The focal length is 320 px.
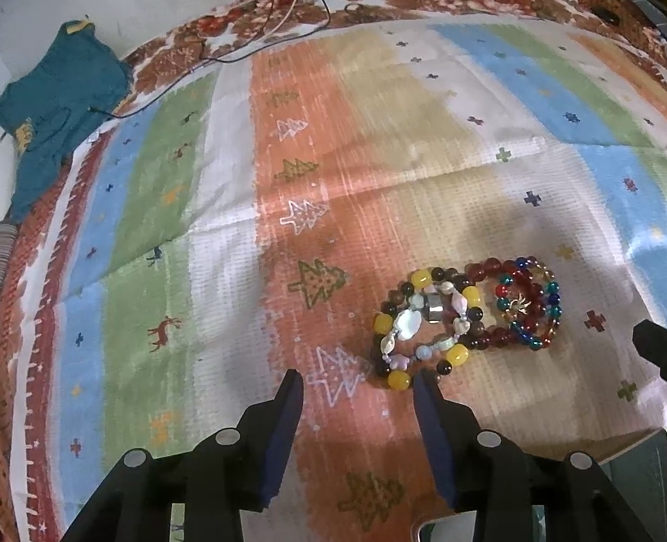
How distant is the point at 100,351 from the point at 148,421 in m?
0.10

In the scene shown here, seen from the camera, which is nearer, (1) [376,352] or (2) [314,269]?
(1) [376,352]

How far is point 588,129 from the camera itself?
26.1cm

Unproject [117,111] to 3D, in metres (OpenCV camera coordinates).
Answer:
(-0.473, -0.356, 0.518)

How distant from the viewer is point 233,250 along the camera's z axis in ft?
0.84

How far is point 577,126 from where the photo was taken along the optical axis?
265mm

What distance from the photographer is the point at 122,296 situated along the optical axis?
26.4 cm

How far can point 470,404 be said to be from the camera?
171 mm

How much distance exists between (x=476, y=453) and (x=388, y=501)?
0.12 metres

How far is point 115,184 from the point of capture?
36.6 cm

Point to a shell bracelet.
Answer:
[407,327]

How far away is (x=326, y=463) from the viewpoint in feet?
0.54

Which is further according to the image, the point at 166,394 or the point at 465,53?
the point at 465,53

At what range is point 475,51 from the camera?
370mm

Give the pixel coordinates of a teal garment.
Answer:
(54, 107)

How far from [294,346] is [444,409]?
5.30 inches

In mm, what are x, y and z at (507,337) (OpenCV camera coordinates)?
(113, 42, 184)

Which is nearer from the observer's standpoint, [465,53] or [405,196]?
[405,196]

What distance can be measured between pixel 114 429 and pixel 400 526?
0.23 meters
